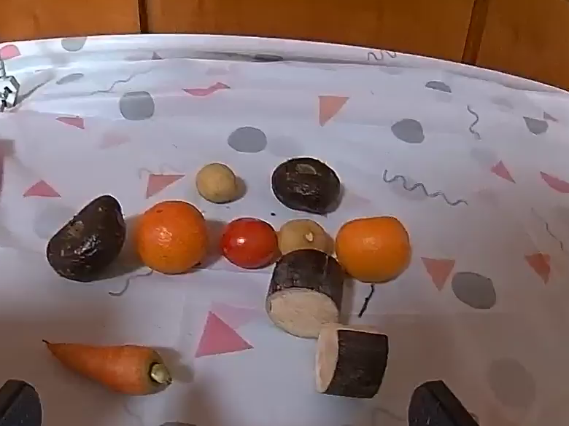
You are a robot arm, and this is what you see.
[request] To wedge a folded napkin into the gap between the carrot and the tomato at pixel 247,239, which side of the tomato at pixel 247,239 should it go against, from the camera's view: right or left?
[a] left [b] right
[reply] a
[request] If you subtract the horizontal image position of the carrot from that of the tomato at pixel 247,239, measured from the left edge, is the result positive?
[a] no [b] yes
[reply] b
